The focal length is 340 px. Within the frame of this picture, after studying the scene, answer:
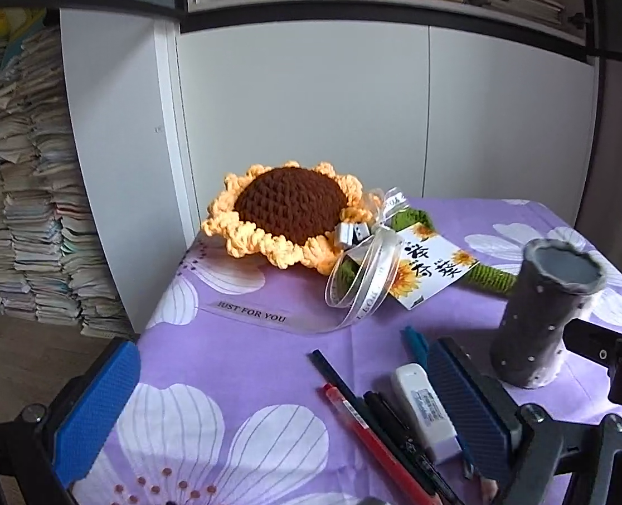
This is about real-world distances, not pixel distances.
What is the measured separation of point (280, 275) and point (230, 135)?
431 millimetres

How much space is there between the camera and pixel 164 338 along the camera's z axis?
27.4 cm

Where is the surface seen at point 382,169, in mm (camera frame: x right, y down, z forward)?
(158, -179, 722)

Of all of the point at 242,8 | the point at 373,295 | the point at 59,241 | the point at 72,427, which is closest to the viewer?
the point at 72,427

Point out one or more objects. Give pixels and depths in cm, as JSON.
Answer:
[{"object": "counter", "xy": [231, 358], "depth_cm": 26.0}, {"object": "red pen", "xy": [381, 447], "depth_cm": 18.2}, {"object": "crochet sunflower", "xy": [286, 213], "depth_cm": 35.4}, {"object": "card", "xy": [426, 271], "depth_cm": 31.4}, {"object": "white correction tape", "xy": [426, 408], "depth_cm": 19.8}]

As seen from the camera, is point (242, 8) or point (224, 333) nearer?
point (224, 333)

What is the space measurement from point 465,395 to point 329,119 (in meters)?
0.657

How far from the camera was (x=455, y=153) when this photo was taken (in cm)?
70.4

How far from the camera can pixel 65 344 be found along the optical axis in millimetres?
912

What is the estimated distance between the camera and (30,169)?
69.2cm

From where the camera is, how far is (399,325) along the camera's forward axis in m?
0.291

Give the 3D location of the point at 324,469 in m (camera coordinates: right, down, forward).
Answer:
(0.010, 0.132, 0.179)

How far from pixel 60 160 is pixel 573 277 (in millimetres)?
990

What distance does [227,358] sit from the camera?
26.0 centimetres

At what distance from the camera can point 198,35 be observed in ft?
1.834

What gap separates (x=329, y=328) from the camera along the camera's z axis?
0.956ft

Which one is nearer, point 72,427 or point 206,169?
point 72,427

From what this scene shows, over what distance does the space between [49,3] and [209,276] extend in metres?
0.371
